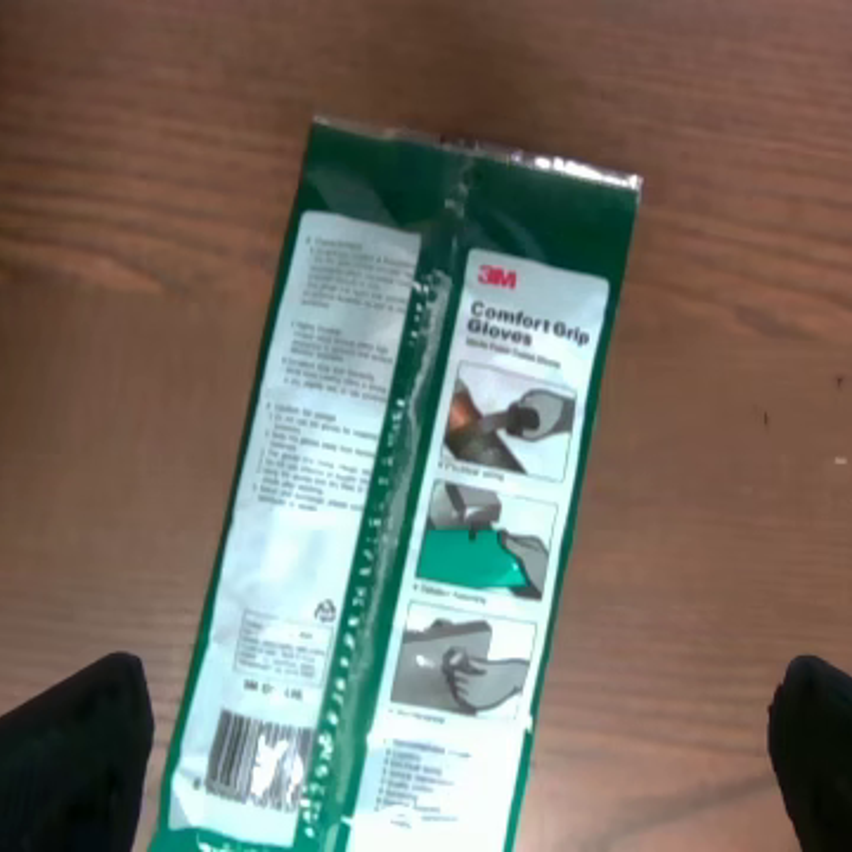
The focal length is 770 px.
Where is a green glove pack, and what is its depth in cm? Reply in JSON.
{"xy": [351, 744], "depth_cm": 30.0}
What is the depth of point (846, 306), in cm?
34.1
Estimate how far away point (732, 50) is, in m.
0.345
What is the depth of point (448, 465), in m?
0.315
